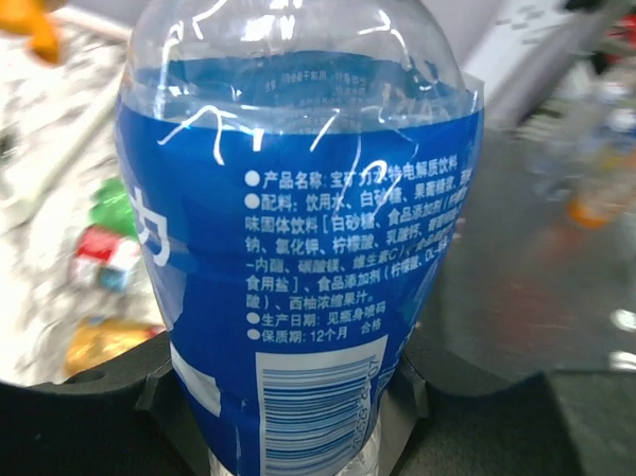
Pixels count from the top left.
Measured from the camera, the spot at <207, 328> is 6.6 cm away.
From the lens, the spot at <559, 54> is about 70.0 cm away.
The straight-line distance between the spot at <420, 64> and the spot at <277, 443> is 7.2 cm.
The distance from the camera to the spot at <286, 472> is 8.4 cm.
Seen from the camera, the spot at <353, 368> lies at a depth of 7.1 cm.
